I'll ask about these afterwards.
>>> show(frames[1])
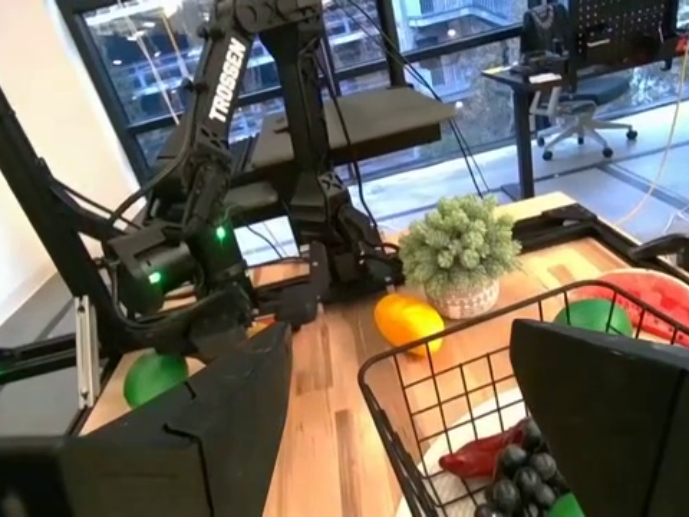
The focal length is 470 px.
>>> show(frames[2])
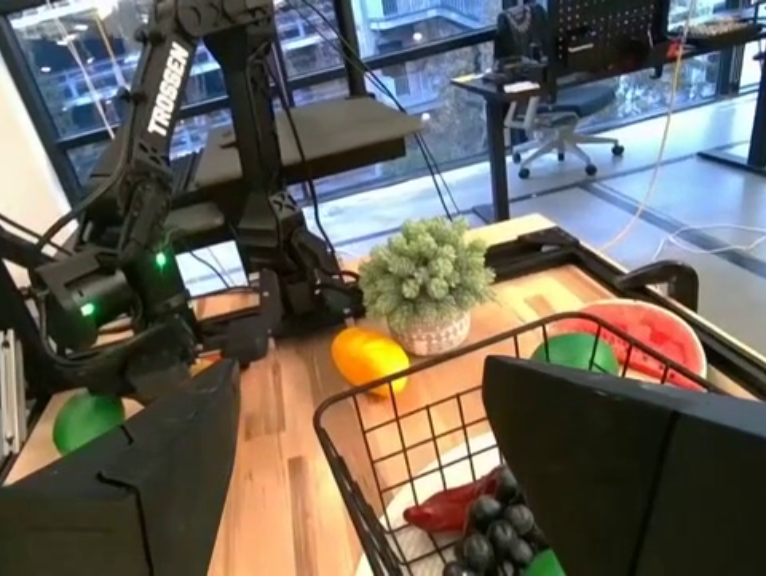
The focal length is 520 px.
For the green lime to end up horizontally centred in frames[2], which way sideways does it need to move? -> left
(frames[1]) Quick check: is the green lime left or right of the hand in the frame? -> right
